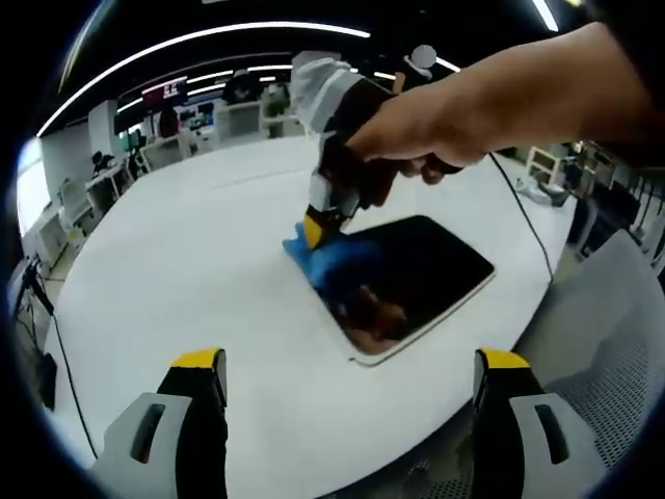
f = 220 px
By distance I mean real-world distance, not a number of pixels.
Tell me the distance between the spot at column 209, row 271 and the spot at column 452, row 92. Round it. around 30 cm
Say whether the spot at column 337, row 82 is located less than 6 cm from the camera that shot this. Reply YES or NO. NO
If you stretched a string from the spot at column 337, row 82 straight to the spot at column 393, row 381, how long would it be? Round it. around 24 cm
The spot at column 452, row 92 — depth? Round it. around 9 cm
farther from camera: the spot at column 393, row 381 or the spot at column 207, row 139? the spot at column 207, row 139
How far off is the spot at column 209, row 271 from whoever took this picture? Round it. around 24 cm
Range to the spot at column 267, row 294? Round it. around 22 cm
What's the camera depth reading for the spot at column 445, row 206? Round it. around 41 cm
